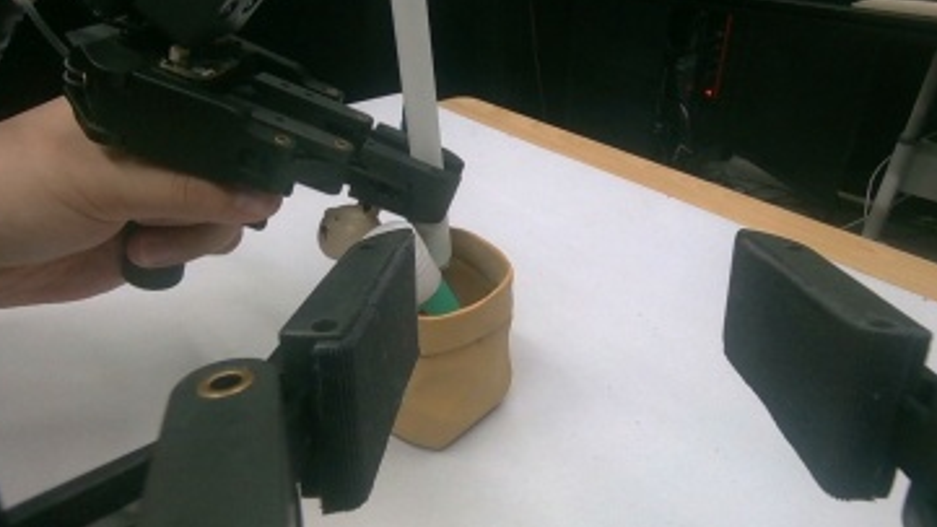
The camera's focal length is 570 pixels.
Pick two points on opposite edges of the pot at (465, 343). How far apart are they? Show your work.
Real span: about 9.5 cm
Edge pixels: (442, 447), (489, 242)
Span in the image = sqrt((489 - 442)^2 + (447 - 242)^2) = 210 px
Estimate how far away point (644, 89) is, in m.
1.641
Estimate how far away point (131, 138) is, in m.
0.187
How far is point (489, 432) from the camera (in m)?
0.267
